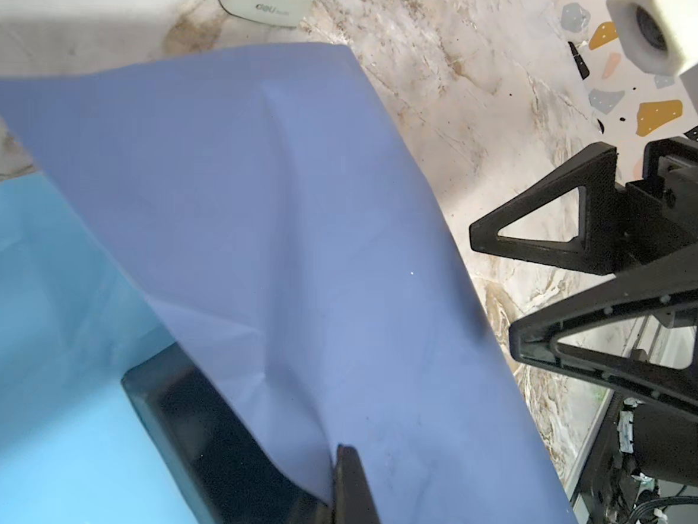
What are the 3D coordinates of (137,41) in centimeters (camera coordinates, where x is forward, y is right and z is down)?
(18.1, -10.0, -9.7)

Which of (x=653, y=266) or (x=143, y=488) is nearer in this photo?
(x=653, y=266)

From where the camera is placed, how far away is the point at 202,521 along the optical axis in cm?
16.1

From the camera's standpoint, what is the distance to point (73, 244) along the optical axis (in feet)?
0.507

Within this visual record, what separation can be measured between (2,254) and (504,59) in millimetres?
427

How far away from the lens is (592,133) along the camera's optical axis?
0.513m

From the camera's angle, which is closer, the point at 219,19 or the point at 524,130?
the point at 219,19

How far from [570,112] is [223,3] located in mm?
433

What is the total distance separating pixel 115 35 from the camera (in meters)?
0.176

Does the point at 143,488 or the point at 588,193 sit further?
the point at 588,193

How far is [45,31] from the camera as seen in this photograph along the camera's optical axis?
159 mm

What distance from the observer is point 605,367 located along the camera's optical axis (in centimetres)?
14.7

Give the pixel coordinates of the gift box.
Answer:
[201,427]

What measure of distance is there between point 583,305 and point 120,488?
18.1 cm

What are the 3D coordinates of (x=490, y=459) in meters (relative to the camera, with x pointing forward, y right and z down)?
(0.164, 0.056, 0.073)

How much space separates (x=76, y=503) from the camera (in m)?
0.145

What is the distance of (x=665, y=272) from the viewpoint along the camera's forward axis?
0.131 m

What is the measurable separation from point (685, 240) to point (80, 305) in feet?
0.815
